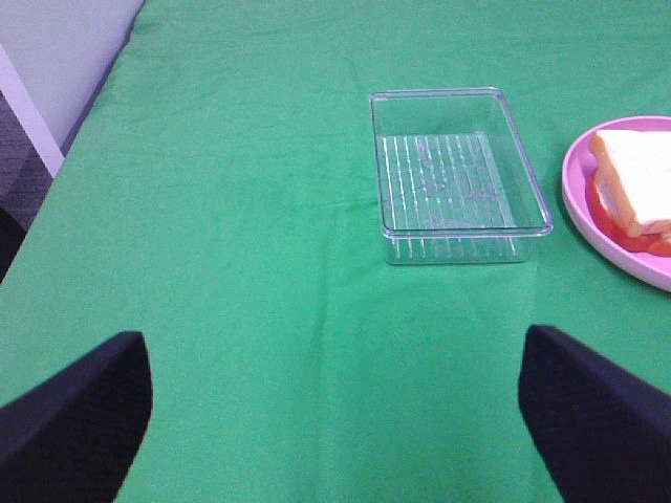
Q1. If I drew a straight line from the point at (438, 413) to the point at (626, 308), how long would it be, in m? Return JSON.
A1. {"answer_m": 0.178}

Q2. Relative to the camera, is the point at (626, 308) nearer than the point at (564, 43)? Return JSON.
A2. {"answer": true}

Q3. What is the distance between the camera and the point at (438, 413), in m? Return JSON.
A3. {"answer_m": 0.360}

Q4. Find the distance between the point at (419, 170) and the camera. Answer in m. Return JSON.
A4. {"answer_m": 0.519}

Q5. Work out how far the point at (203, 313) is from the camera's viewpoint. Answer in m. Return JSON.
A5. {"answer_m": 0.415}

